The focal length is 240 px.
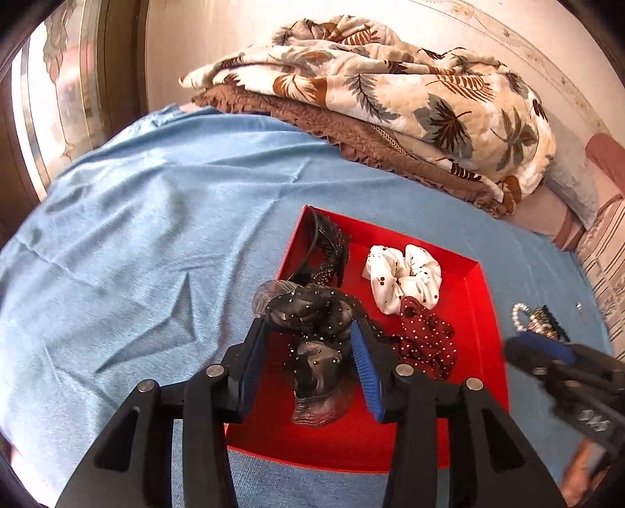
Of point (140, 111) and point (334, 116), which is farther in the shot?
point (140, 111)

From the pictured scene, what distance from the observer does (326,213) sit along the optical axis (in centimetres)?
25.7

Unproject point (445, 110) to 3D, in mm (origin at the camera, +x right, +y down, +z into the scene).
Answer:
(252, -285, 332)

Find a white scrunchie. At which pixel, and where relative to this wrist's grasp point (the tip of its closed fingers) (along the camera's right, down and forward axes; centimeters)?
[404,276], offset (9.5, -2.1, 9.8)

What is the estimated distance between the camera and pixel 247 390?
7.2 cm

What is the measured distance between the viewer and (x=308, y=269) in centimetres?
19.6

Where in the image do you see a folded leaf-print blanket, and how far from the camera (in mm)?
(391, 90), 352 mm

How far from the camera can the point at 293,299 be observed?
0.12m

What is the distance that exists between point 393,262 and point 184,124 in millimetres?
469

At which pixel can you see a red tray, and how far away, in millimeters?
[484,344], 202 millimeters

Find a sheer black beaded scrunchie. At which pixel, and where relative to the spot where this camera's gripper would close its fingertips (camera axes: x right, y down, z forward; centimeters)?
(316,340), offset (0.4, 0.6, -0.9)

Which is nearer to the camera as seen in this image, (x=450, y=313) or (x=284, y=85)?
(x=450, y=313)

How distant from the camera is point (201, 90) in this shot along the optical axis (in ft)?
1.68

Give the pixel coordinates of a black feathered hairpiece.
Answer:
(328, 246)

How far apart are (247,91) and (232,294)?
1.641ft

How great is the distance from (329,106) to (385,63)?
17.1cm

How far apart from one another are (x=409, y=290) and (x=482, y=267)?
0.650ft

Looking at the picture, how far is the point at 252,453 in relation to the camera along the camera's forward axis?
0.10 metres

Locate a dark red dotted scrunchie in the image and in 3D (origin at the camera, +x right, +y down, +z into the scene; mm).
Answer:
(428, 340), at (94, 63, 169)

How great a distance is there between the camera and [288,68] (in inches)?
16.11

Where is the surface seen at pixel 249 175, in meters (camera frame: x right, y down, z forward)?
(-0.090, -0.128, 0.330)

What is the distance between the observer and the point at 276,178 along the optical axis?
0.34 meters

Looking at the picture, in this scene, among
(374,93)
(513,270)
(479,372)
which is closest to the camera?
(479,372)
